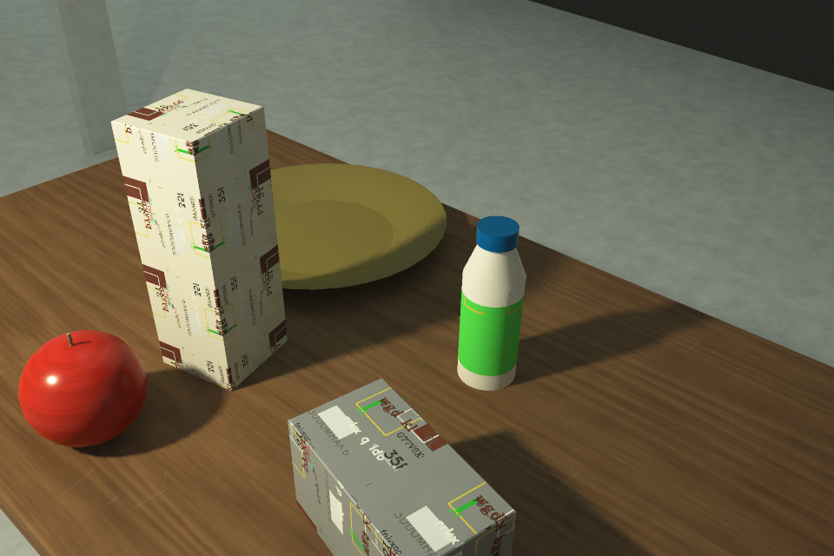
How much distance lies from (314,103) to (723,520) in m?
3.084

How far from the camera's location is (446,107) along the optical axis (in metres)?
3.359

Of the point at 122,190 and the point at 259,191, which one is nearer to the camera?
the point at 259,191

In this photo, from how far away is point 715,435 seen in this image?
0.565 m

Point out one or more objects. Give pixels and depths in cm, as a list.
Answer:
- plate [350, 224]: 80.7 cm

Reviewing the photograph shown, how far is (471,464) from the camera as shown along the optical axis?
538 mm

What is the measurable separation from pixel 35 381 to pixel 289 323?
0.218 metres

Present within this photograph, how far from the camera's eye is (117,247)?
0.771 metres

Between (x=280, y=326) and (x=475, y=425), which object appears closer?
(x=475, y=425)

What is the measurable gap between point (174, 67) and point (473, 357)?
355.8 centimetres

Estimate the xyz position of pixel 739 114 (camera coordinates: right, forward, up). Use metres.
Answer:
(1.399, 3.337, 0.710)

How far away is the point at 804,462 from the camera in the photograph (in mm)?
544

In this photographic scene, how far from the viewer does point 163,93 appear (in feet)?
11.328

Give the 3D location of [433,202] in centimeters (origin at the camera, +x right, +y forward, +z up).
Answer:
(1.8, 81.2, 7.9)

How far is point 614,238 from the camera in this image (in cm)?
244.4

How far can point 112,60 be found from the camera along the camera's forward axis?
9.244 ft

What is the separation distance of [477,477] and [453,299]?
291 mm
